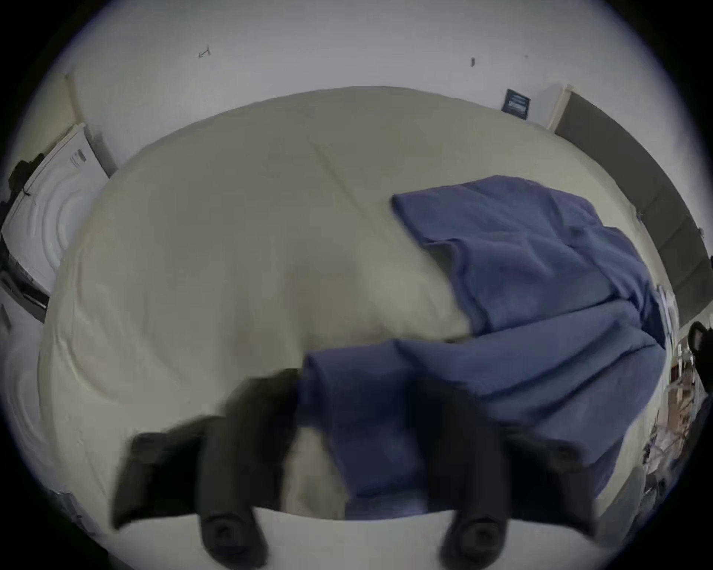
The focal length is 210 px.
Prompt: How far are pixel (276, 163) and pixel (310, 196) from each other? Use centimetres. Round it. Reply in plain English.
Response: 9 cm or so.

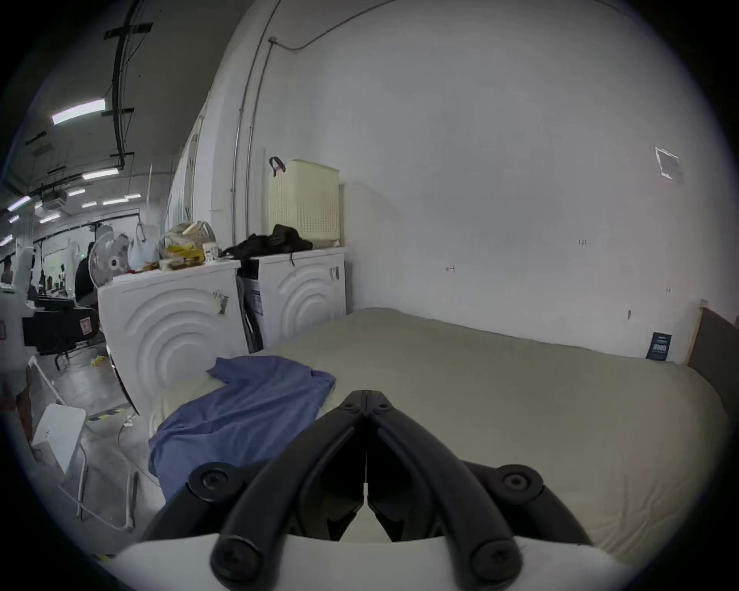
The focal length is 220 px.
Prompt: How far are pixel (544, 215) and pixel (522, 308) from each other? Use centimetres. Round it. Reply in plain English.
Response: 44 cm or so.

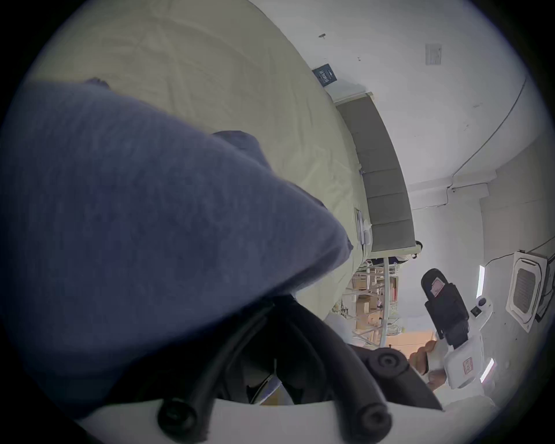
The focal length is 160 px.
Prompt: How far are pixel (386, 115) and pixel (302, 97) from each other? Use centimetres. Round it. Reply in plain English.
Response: 152 cm or so.

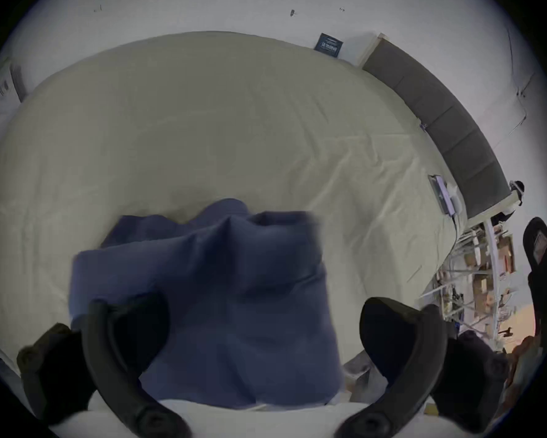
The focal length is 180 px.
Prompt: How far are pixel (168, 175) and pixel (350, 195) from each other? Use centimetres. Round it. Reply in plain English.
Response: 24 cm or so.

